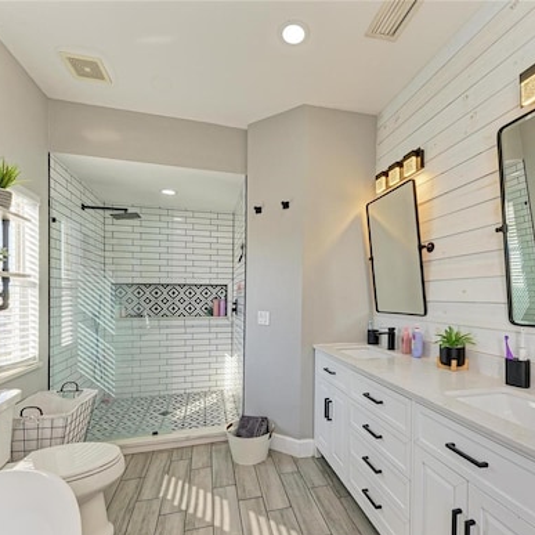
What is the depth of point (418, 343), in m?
2.307
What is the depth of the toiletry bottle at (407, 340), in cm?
242.8
